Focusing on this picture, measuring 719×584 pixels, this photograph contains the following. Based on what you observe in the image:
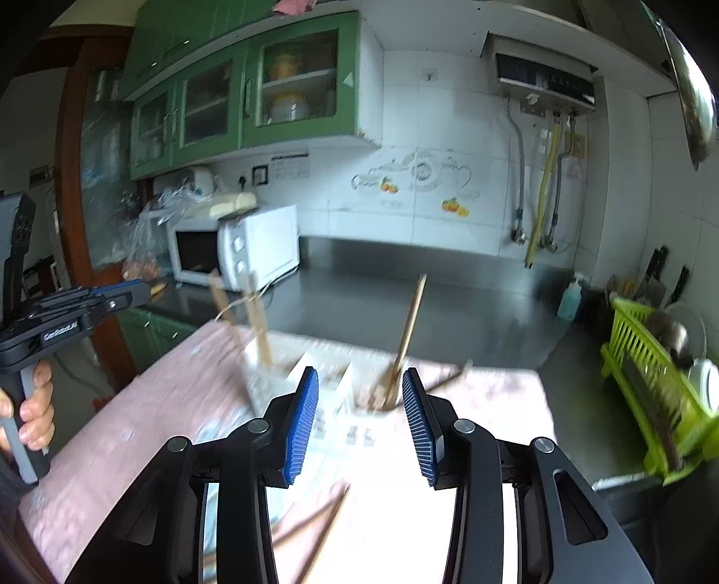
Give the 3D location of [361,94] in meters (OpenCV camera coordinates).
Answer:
(0.008, -0.549, 0.566)

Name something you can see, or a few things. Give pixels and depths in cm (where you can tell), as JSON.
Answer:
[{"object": "pale chopstick", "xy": [409, 332]}, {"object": "white utensil holder", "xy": [287, 382], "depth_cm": 28.6}, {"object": "soap bottle", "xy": [568, 298], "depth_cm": 71.4}, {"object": "pink mat", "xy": [148, 418], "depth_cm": 35.0}, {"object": "green dish rack", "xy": [651, 382]}]

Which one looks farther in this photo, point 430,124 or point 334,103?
point 430,124

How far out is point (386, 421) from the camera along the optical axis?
0.28 meters

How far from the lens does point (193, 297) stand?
0.83m

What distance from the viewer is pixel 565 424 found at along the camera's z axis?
36.9cm

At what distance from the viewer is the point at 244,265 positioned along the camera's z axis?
790 millimetres

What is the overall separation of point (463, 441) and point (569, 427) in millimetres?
493

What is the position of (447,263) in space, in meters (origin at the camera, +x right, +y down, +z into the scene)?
(0.325, -0.153, 0.963)

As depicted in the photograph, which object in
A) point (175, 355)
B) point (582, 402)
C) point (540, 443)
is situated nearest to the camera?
point (540, 443)

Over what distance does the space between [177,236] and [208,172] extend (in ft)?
1.16

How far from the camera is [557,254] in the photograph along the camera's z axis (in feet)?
2.67

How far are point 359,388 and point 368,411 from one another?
4.3cm

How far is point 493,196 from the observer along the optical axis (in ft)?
2.72

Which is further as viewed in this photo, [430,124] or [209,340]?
[430,124]

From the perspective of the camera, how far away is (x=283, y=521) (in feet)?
0.81

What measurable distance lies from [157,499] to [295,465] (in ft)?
0.14

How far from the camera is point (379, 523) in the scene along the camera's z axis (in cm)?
24.9
